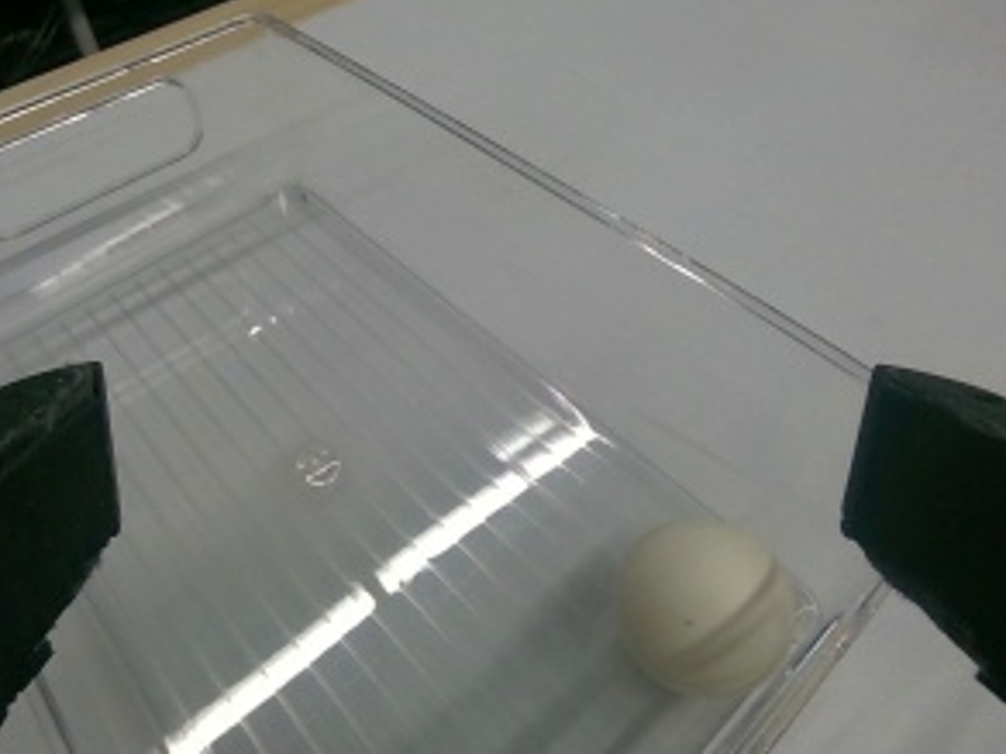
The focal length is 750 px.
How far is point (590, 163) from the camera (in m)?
0.336
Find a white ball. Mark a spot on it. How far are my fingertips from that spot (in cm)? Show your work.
Where the fingertips would meet: at (477, 390), depth ~ 11.4 cm
White ball: at (704, 593), depth ~ 16.8 cm
Ahead = object depth - fingertip depth = 16.8 - 11.4 = 5.4 cm
Right of the fingertips ~ 5.6 cm
Down from the fingertips ~ 4.9 cm
Straight-line distance = sqrt(ahead**2 + right**2 + down**2) = sqrt(5.4**2 + 5.6**2 + 4.9**2) = 9.2 cm
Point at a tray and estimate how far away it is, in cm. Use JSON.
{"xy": [446, 383], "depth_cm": 25.9}
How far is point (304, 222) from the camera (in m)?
0.319
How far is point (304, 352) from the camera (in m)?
0.271
